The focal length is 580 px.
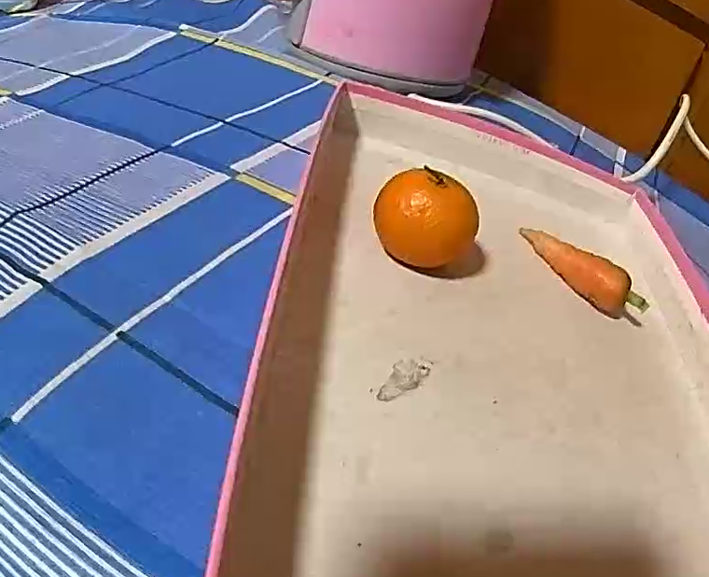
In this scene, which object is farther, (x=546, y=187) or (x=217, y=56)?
(x=217, y=56)

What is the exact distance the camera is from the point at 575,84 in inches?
20.24

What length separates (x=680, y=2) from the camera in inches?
16.73

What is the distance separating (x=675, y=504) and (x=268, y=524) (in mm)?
143

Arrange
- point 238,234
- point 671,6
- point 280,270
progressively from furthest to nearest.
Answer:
point 671,6 > point 238,234 > point 280,270

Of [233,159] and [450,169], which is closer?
[233,159]

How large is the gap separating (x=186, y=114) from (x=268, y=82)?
8.0 centimetres

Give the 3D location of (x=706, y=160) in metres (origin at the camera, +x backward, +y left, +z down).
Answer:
(-0.478, -0.338, -0.146)

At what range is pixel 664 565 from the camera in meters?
0.148

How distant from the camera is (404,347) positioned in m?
0.188

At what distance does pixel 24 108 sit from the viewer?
28.6cm

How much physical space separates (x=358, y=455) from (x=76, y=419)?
7.7 centimetres

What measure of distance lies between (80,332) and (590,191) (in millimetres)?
281

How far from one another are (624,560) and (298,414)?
0.355ft

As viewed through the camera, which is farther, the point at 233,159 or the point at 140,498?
the point at 233,159

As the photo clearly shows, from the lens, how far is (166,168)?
25.0 centimetres

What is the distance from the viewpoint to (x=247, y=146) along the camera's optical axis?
28.4 cm

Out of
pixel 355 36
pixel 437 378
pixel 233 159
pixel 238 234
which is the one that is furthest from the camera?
pixel 355 36

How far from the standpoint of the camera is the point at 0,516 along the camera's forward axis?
112 millimetres

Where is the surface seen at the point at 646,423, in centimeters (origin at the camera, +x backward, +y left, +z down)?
(-19.7, -11.3, 4.6)

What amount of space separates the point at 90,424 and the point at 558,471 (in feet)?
0.453

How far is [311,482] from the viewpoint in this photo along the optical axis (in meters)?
0.139

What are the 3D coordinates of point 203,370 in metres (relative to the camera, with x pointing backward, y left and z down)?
(-0.160, 0.043, 0.023)
